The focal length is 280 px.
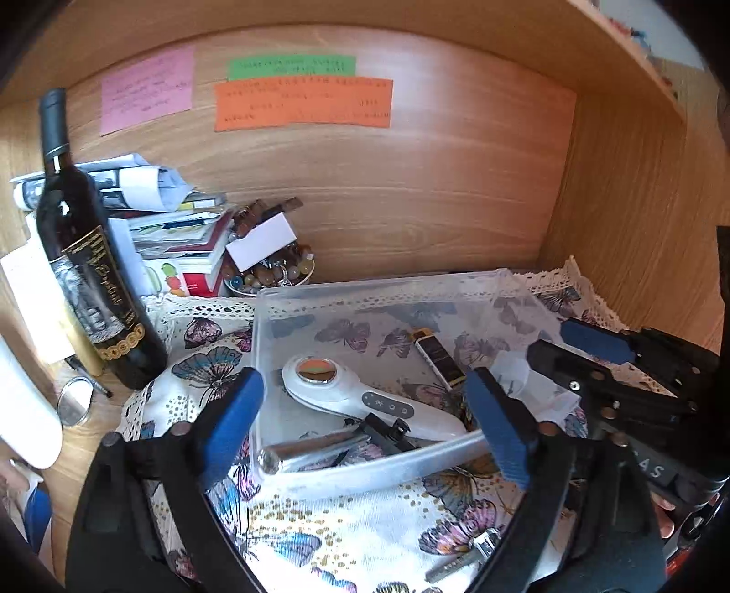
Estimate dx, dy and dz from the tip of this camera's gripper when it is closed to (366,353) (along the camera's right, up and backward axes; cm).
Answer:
(0.1, -2.3, -14.1)

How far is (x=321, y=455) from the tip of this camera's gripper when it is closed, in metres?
0.058

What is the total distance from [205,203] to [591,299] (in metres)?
0.527

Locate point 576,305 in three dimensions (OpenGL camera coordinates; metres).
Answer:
(0.330, -0.016, -0.348)

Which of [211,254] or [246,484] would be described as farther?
[211,254]

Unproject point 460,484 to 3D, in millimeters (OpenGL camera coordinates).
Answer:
(71, -140, -164)

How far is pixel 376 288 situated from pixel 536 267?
0.342 metres

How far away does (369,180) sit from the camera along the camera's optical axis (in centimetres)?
33.0

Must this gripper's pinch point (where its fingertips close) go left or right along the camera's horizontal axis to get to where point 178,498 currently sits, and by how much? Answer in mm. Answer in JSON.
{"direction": "left", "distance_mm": 45}

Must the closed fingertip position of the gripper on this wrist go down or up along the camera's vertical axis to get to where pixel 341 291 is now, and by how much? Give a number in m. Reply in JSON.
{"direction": "up", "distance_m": 0.038}

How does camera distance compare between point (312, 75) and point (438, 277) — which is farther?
point (438, 277)

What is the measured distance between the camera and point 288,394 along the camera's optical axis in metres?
0.223

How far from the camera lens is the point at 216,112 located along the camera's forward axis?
23.7 centimetres

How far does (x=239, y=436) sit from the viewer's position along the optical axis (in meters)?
0.083

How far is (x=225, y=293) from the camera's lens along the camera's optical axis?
276 millimetres

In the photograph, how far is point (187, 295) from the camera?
24.5cm

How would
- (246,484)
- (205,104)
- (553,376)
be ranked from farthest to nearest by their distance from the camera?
(205,104), (246,484), (553,376)

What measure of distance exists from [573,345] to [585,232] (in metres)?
0.306

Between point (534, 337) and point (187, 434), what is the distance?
1.152 feet

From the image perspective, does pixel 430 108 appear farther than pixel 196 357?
Yes

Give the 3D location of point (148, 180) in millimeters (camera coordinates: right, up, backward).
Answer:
(-179, 95, -166)

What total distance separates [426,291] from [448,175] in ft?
0.529

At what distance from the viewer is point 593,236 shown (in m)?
0.317

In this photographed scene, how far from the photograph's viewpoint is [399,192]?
0.347 metres

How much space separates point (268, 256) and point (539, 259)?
0.462 meters

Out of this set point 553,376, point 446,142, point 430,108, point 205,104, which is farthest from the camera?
point 446,142

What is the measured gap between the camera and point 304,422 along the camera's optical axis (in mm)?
204
